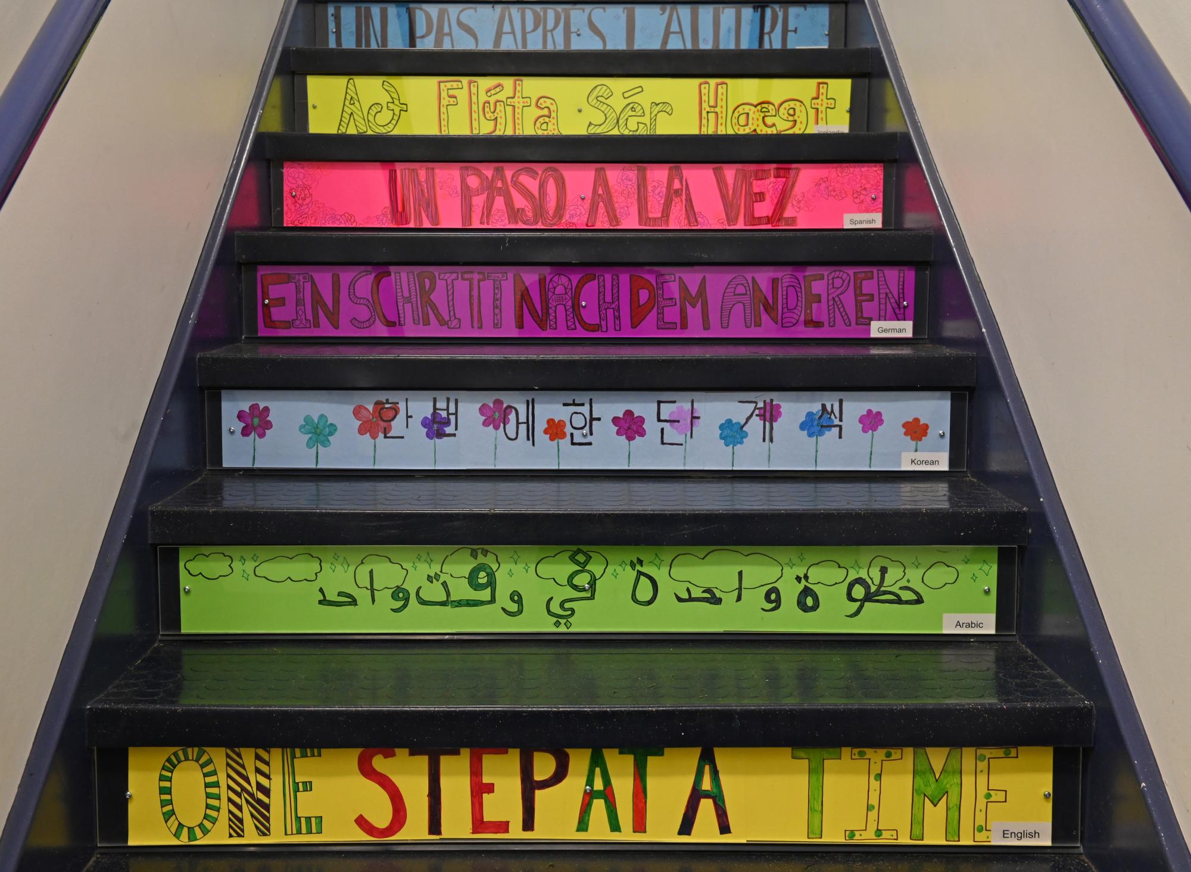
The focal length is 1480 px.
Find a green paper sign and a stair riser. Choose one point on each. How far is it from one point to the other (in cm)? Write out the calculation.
Green paper sign: at (583, 587), depth ≈ 195.8 cm
Stair riser: at (591, 796), depth ≈ 182.9 cm
Difference in the image plane ≈ 24.5 cm
Depth difference = 195.8 − 182.9 = 12.9 cm
Straight-line distance = √(difference in the image plane² + depth difference²) = √(24.5² + 12.9²) = 27.7 cm
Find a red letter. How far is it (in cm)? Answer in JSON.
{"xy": [387, 790], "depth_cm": 182.4}
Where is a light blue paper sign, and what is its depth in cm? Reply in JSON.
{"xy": [583, 430], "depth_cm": 212.9}
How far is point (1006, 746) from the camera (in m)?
1.791
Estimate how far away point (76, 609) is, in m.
1.779
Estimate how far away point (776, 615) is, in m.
1.965
